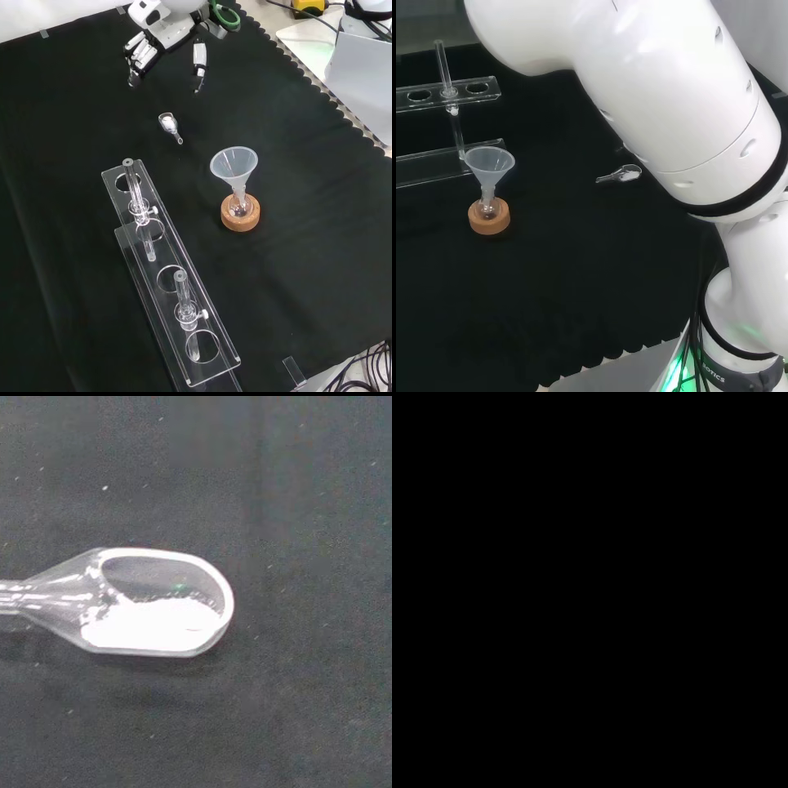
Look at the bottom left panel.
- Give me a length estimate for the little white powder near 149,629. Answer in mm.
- 45 mm.
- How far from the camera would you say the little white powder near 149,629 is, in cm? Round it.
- 23 cm.
